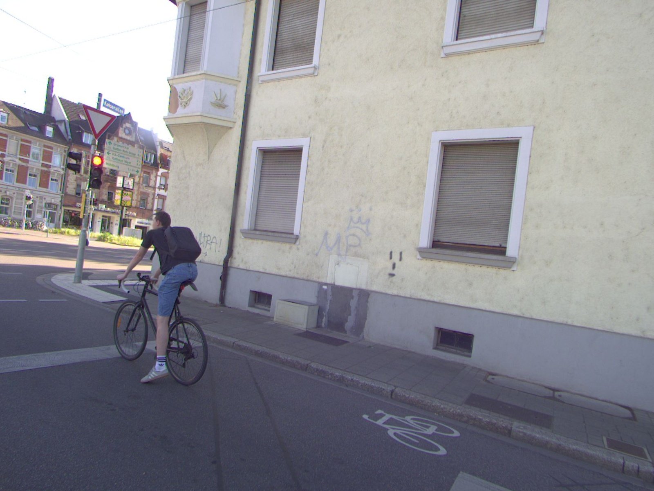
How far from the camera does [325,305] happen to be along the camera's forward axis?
764 centimetres

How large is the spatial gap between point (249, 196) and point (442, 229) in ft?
14.0

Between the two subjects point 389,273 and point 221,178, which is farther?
point 221,178

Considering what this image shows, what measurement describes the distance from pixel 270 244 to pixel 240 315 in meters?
1.53

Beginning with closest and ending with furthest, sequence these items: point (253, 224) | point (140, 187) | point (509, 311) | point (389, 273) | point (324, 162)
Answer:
1. point (509, 311)
2. point (389, 273)
3. point (324, 162)
4. point (253, 224)
5. point (140, 187)

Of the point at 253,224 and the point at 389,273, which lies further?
the point at 253,224

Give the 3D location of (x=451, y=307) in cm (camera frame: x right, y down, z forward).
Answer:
(199, 95, 646)

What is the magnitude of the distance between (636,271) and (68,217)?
64296 mm

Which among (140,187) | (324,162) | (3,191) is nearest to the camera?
(324,162)

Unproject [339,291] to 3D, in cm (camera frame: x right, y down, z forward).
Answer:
(24, 84, 753)

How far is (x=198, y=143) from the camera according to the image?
9687 millimetres

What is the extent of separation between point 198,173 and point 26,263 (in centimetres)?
771

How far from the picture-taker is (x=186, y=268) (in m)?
4.26

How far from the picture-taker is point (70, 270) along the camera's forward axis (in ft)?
42.0

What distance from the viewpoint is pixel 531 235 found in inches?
237

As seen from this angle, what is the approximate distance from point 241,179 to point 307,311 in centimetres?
344

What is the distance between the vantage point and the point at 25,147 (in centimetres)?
5018

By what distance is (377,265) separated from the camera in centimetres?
724

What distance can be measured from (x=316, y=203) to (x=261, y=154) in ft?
6.33

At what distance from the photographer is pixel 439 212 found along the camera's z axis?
22.7 feet

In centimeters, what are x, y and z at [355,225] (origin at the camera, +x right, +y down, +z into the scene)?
(53, -35, 752)

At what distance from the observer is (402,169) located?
712cm

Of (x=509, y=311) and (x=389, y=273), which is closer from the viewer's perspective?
(x=509, y=311)
